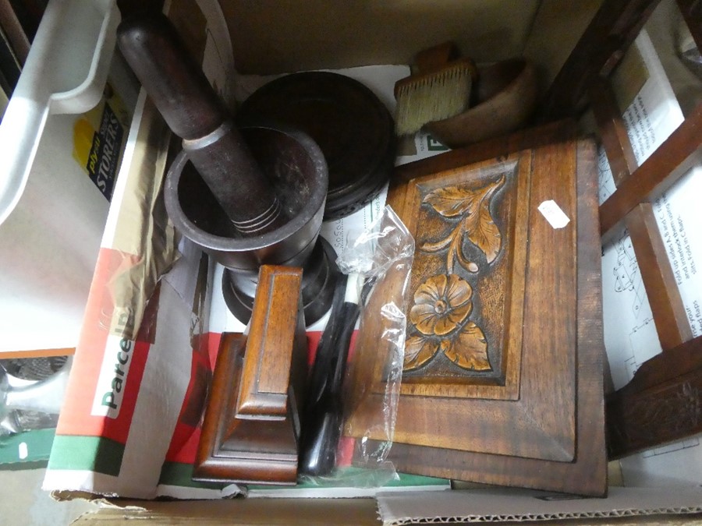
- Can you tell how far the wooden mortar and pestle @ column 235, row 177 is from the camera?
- 49.4 centimetres from the camera.
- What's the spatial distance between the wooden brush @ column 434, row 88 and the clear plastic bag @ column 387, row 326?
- Around 23.6 centimetres.
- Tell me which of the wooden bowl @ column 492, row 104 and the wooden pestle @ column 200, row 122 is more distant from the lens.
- The wooden bowl is the more distant one.
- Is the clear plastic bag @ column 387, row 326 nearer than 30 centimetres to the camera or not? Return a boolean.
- false
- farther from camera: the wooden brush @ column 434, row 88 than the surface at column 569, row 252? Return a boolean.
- true
